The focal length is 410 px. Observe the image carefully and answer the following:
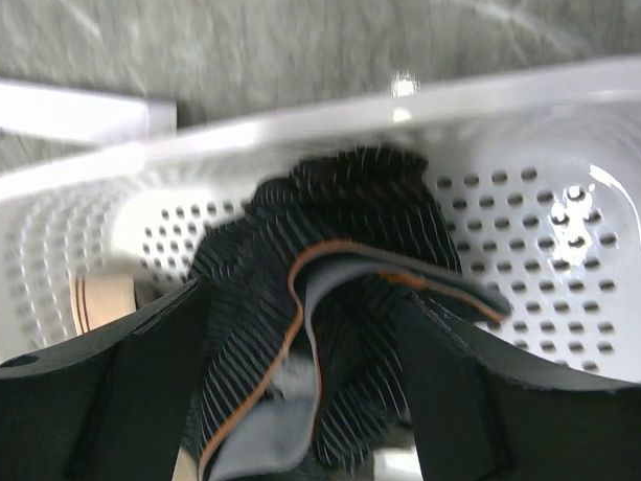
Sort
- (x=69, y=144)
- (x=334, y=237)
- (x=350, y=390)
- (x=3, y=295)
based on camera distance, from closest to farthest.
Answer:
(x=334, y=237) < (x=350, y=390) < (x=3, y=295) < (x=69, y=144)

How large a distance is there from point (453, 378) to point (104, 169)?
0.451 ft

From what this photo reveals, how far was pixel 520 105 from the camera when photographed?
0.322 feet

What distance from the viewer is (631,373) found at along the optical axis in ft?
0.620

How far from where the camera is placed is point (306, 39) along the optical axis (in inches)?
7.71

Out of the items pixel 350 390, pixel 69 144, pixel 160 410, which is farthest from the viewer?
pixel 69 144

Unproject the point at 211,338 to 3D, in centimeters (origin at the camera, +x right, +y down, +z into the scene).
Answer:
(-5.6, 5.0, 20.9)

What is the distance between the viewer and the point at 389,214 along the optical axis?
0.161 m

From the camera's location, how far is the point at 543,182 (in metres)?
0.177

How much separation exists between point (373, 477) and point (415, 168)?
0.191m

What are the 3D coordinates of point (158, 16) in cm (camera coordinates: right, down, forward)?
(-8.7, -12.1, 21.8)

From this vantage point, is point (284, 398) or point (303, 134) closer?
point (303, 134)

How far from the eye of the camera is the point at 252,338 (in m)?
0.195

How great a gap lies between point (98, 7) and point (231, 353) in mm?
207

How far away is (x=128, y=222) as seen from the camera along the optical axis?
264 mm

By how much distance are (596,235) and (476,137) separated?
0.067 metres

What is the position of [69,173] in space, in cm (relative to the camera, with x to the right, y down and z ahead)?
(-9.7, -2.6, 15.7)

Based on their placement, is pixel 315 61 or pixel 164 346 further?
pixel 315 61

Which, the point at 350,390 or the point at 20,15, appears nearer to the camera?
the point at 350,390

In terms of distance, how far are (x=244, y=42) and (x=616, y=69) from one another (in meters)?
0.169

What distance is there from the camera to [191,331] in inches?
5.05

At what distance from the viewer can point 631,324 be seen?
0.182 metres

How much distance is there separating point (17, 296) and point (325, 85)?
206 mm
